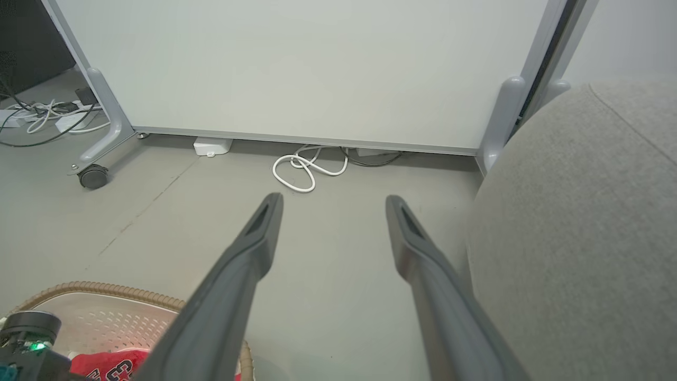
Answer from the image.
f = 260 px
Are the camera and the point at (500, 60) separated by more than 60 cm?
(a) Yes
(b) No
b
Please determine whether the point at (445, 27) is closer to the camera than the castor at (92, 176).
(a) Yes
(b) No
a
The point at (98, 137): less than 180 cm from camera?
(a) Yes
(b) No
a
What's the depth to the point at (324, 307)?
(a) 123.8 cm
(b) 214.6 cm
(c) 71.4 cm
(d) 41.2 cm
d
